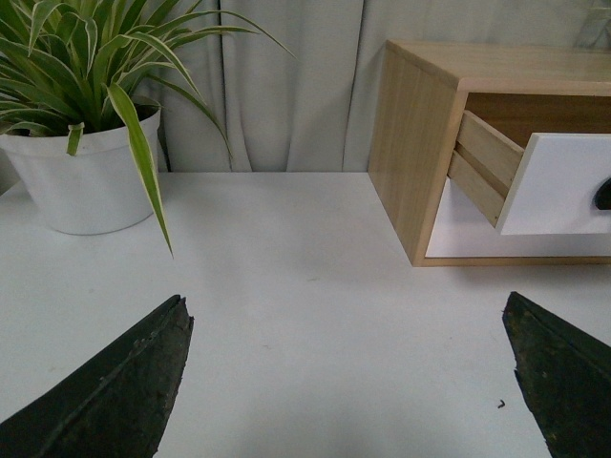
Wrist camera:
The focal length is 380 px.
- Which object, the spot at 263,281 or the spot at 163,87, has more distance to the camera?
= spot at 163,87
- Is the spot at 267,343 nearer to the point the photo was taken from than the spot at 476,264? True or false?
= True
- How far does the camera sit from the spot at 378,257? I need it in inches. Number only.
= 17.9
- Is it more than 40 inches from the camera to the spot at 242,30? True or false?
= False
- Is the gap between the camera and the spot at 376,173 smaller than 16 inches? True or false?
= False
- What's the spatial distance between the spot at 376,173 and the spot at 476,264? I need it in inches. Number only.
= 8.7
